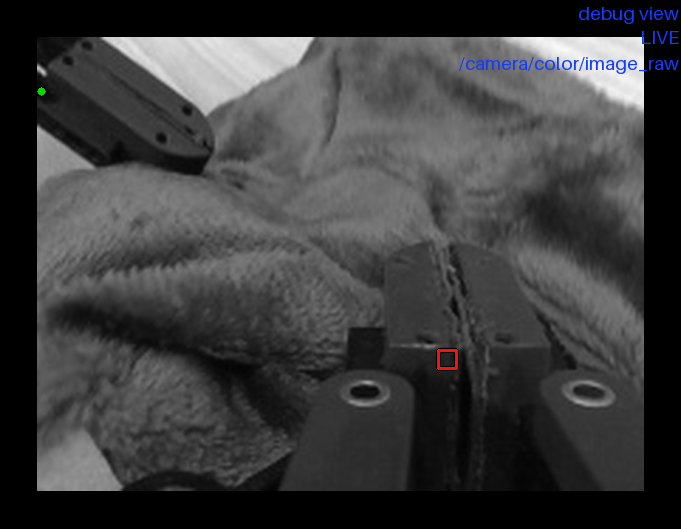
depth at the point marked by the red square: 7.7 centimetres.
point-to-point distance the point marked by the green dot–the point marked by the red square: 12.2 centimetres.
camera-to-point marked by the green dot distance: 14.9 centimetres.
